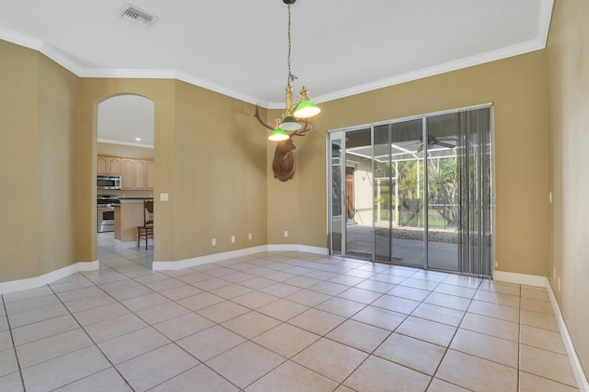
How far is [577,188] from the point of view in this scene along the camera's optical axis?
2039 mm

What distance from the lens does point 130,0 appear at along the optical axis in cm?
300

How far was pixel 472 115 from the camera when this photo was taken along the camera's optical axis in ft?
13.8

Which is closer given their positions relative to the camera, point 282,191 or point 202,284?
point 202,284

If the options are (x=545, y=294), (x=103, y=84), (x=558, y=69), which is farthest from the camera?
(x=103, y=84)

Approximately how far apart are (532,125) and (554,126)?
71cm

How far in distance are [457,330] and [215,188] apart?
4.32 metres

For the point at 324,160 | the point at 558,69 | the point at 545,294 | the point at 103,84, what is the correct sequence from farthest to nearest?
the point at 324,160 > the point at 103,84 > the point at 545,294 > the point at 558,69

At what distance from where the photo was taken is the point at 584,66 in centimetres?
183

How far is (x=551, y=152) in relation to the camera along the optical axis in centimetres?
335

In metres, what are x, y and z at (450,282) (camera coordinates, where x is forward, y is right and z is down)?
(3.98, 2.21, 1.23)

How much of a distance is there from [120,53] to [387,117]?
4362 mm

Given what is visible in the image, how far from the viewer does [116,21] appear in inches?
133

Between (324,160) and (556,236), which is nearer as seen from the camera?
(556,236)

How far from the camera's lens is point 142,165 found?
10.2m

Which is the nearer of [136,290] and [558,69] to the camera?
[558,69]

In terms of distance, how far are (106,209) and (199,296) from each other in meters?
7.91

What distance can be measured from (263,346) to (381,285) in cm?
213

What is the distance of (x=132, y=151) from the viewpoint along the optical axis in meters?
10.0

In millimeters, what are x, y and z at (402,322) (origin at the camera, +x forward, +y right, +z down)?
(2746, 1050, 1236)

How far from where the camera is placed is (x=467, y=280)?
13.3ft

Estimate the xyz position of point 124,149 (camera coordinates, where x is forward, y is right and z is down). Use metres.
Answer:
(9.81, -5.93, -1.63)

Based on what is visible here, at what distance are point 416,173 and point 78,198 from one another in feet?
18.4
